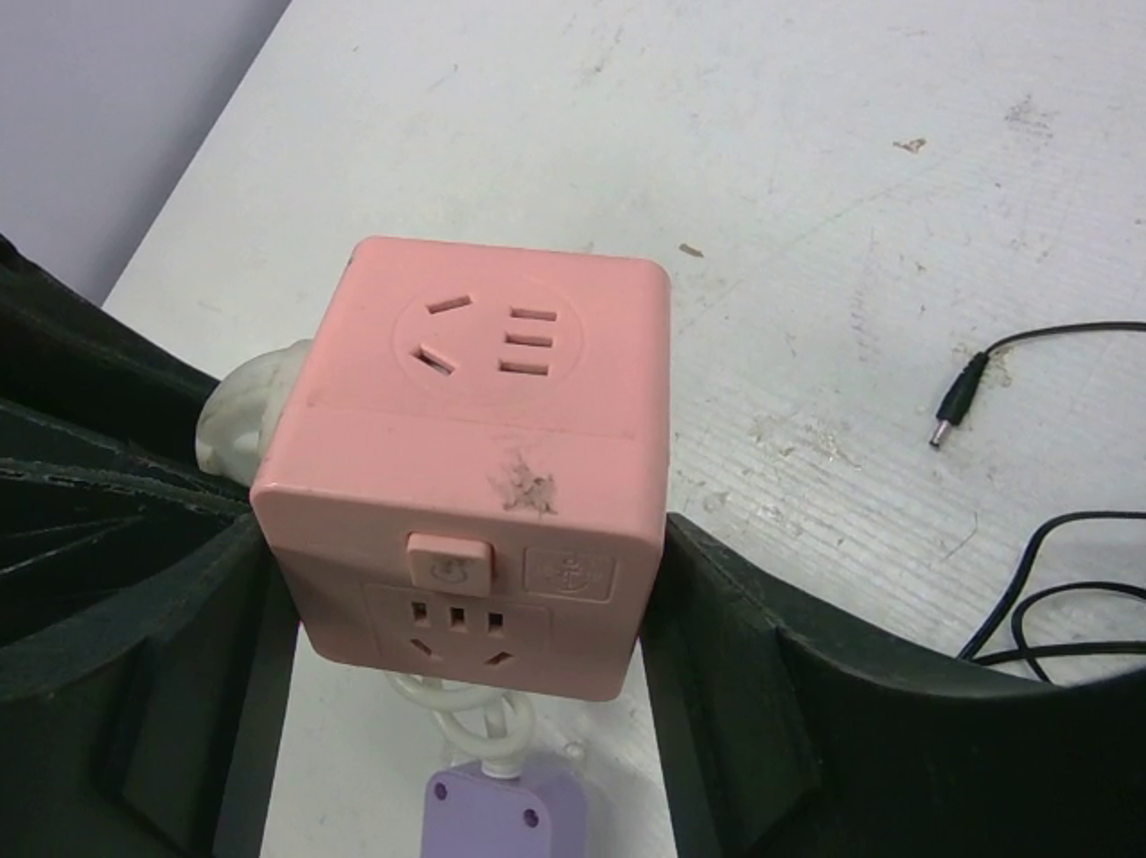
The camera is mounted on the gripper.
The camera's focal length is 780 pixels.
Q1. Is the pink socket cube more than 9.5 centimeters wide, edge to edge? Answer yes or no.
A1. no

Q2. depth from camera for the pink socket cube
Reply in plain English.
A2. The pink socket cube sits 10.7 centimeters from the camera.

